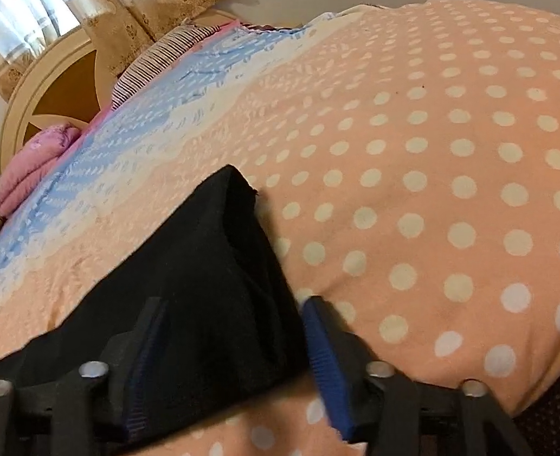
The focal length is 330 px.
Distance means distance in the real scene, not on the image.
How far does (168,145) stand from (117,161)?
0.22m

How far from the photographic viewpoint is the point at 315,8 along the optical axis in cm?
167.5

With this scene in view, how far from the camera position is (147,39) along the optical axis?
1.44m

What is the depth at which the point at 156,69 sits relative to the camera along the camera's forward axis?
1.32 m

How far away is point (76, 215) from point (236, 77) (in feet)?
1.27

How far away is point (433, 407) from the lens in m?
0.07

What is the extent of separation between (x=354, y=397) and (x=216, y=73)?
2.200 ft

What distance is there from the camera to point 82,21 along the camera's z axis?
4.199 ft

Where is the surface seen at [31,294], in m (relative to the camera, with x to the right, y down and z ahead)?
(-0.391, 0.111, 0.417)

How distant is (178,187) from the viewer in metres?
0.31

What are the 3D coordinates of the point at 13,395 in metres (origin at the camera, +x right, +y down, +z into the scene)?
(-0.063, 0.043, 0.054)

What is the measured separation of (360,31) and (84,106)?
5.924 feet

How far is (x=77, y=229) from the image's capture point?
0.48 m

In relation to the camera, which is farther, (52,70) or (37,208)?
(52,70)

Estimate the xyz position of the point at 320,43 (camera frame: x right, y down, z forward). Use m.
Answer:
(0.055, -0.217, 0.352)

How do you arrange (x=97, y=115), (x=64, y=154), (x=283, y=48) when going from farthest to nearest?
1. (x=97, y=115)
2. (x=64, y=154)
3. (x=283, y=48)

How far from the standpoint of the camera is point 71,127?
152.1 cm

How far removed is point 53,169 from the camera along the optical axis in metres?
1.24

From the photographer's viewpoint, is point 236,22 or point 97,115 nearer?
point 236,22

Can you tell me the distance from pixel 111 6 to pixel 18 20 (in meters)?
0.60

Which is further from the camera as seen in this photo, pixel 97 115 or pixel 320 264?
pixel 97 115

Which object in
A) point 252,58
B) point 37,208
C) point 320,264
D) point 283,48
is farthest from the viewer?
point 37,208

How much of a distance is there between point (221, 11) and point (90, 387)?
76.74 inches
